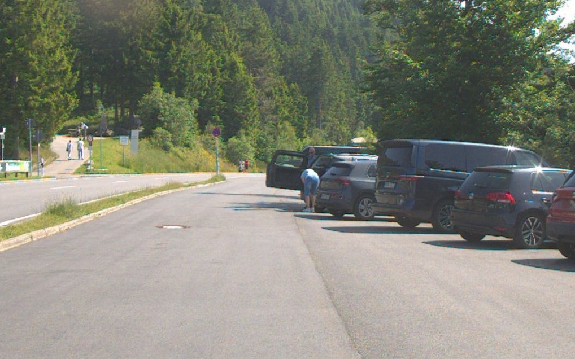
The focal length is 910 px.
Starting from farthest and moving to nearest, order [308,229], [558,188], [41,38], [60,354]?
[41,38] > [308,229] > [558,188] > [60,354]

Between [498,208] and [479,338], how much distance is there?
28.7ft

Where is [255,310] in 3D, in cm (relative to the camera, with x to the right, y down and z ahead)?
(-31, 120, 882)

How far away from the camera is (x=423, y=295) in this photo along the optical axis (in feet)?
33.2

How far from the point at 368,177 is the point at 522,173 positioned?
6.63 m

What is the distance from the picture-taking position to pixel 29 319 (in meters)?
8.35

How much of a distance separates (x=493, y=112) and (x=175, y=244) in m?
17.1

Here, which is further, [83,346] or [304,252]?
[304,252]

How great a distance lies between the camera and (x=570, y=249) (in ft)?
48.3

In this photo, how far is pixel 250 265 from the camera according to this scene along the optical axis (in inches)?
489

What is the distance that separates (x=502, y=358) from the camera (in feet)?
22.7

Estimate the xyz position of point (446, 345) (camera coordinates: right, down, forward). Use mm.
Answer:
(1286, 1274, 7461)

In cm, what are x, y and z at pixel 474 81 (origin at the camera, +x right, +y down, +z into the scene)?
(607, -306, 2974)

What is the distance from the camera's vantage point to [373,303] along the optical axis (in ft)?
30.6

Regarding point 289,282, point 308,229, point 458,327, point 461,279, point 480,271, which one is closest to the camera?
point 458,327

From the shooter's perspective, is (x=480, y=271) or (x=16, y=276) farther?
(x=480, y=271)

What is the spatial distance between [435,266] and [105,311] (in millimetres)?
5631

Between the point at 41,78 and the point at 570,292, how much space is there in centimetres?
6048

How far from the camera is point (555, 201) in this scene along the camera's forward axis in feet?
47.2

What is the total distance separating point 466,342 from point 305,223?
13.0m

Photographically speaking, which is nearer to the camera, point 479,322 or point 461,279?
point 479,322

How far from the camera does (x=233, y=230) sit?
18.6 m

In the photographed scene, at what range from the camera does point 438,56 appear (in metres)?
29.4
